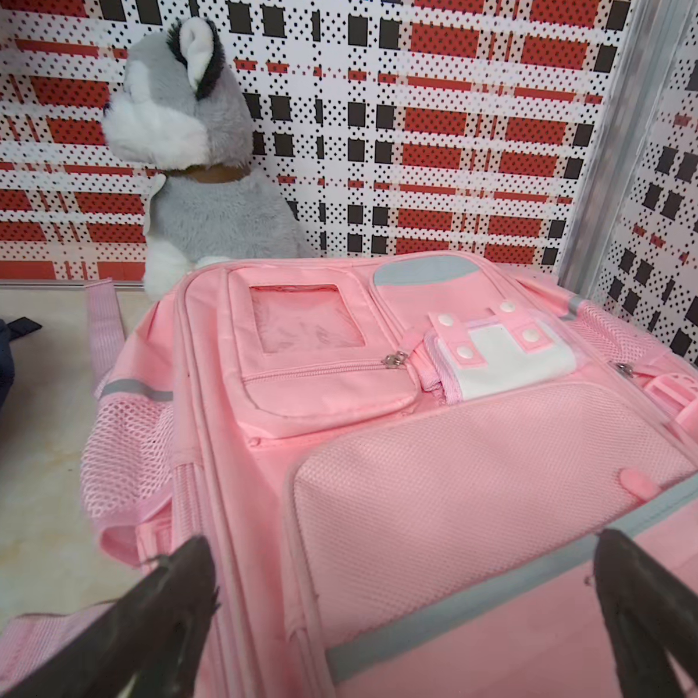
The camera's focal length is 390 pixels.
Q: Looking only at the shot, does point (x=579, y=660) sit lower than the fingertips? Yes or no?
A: Yes
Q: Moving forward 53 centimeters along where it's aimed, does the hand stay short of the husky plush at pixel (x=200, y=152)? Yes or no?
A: No
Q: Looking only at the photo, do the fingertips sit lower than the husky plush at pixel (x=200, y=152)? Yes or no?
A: Yes
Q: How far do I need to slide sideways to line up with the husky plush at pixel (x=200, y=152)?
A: Left 17.0 centimeters
